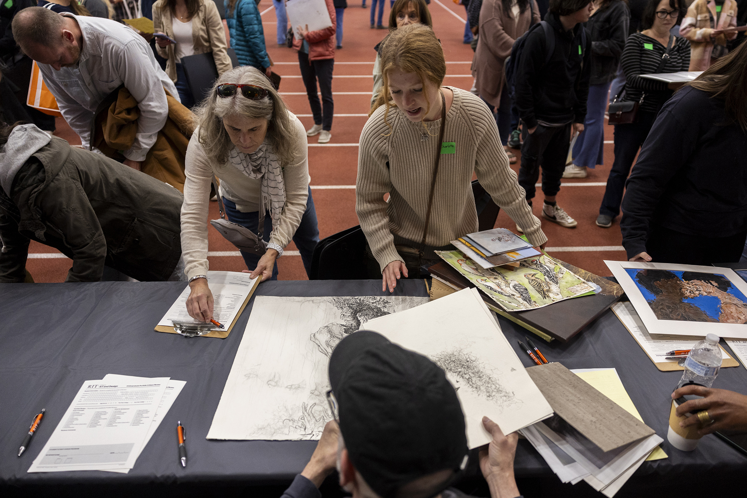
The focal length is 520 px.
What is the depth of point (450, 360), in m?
1.134
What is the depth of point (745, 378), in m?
1.142
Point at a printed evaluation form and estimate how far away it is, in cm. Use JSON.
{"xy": [103, 425], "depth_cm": 106.6}
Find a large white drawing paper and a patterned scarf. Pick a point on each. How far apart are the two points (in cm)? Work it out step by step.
Large white drawing paper: pixel (290, 365), depth: about 119.2 cm
Patterned scarf: pixel (267, 176), depth: about 157.3 cm
Offset in the image plane: about 50.3 cm
Depth offset = 157.3 - 119.2 = 38.1 cm
Straight-line distance = sqrt(offset in the image plane^2 + depth offset^2) = sqrt(50.3^2 + 38.1^2) = 63.1 cm
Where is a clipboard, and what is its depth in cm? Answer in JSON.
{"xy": [676, 363], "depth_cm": 118.2}
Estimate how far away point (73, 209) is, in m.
1.453
